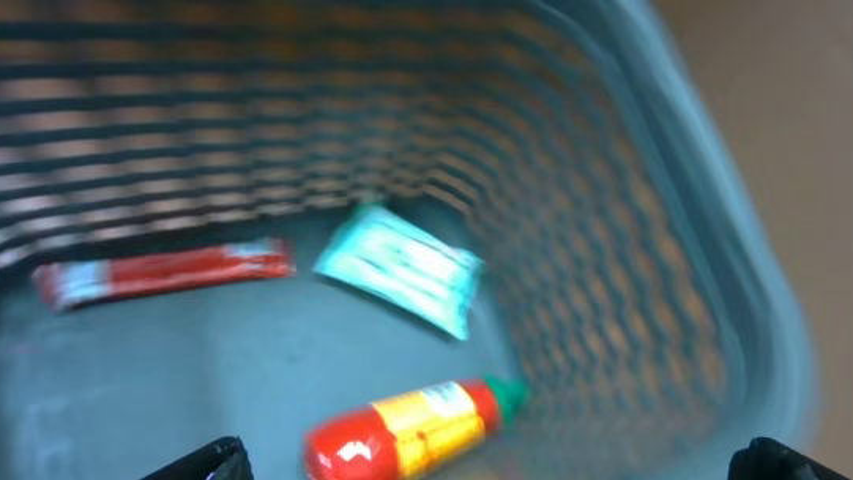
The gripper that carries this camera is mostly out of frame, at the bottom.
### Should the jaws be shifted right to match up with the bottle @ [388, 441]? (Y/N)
N.

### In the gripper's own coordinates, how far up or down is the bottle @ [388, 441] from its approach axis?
17.7 cm down.

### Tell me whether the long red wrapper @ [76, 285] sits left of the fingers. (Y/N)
Y.

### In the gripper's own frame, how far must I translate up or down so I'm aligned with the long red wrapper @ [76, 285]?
7.8 cm down.

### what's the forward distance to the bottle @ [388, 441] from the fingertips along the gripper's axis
19.6 cm.

